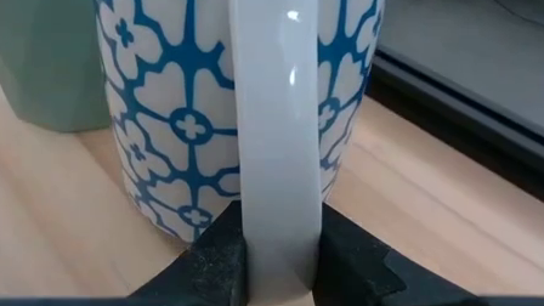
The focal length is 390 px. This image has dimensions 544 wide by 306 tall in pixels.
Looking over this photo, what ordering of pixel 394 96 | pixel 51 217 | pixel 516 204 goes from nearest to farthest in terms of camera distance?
pixel 51 217, pixel 516 204, pixel 394 96

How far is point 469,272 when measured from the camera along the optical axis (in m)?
0.153

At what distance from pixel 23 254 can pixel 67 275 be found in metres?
0.019

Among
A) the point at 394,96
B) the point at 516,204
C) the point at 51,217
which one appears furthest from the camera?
the point at 394,96

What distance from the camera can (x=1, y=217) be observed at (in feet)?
0.473

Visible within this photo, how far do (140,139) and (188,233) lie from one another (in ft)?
0.118

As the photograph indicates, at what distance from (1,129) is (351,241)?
0.575 feet

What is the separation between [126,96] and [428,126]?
0.528 feet

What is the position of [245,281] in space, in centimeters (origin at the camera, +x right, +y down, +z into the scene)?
(-0.6, 2.8, 8.7)

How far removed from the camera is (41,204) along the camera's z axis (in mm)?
151

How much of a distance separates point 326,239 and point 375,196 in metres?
0.095

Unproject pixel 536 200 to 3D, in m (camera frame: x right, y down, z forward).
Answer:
(0.118, 0.021, 0.184)

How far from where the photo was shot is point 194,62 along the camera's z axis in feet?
0.255

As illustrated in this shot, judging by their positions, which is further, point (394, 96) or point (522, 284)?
point (394, 96)

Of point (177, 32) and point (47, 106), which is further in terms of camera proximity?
point (47, 106)

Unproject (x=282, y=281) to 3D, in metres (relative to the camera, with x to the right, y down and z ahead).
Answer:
(0.002, 0.026, 0.080)

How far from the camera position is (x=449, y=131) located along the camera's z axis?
20.3 cm

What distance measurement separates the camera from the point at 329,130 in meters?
0.103

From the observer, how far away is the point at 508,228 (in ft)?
0.558

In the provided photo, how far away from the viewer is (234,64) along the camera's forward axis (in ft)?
0.229

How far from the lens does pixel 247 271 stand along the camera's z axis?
3.11 inches

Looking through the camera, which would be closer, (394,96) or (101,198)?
(101,198)

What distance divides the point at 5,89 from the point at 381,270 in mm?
178
